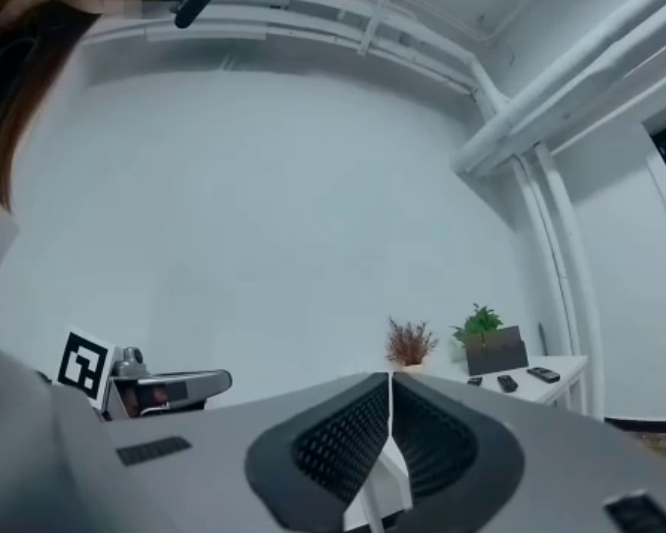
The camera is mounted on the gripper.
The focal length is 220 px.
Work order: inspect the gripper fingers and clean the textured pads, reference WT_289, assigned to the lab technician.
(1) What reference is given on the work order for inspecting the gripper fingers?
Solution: The work order reference is WT_289.
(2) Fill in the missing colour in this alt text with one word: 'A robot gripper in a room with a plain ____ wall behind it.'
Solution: White
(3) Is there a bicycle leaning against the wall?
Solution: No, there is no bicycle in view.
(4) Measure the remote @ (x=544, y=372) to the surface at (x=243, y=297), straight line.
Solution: Roughly 112.6 cm.
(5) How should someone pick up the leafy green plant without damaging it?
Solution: Hold it by its container or base rather than pulling on the leaves.
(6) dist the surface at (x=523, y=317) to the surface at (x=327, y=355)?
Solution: 135.2 cm
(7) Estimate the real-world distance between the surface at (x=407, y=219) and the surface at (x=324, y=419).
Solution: Somewhere around 121.0 cm.
